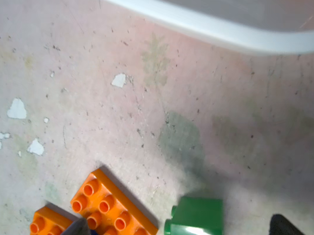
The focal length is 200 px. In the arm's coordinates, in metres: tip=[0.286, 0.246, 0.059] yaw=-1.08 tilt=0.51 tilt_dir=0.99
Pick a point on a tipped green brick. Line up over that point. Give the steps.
Tipped green brick: at (197, 233)
Where the gripper would land: (191, 187)
Offset right in the picture ≈ 0.008 m
Offset up in the picture ≈ -0.012 m
Picture right, in the arm's axes = (cos(yaw), sin(yaw)) = (cos(-1.08), sin(-1.08)) = (0.471, -0.882)
Picture up, in the arm's axes = (-sin(yaw), cos(yaw)) = (0.882, 0.471)
Move = offset right * picture right + offset up * picture up = 0.008 * (0.471, -0.882) + (-0.012) * (0.882, 0.471) = (-0.007, -0.013) m
New position = tip + move = (0.286, 0.246) + (-0.007, -0.013) = (0.279, 0.233) m
Length of the move = sqrt((-0.007)^2 + (-0.013)^2) = 0.015 m
Lined up before the move (within 0.02 m)? 0.015 < 0.02, so yes
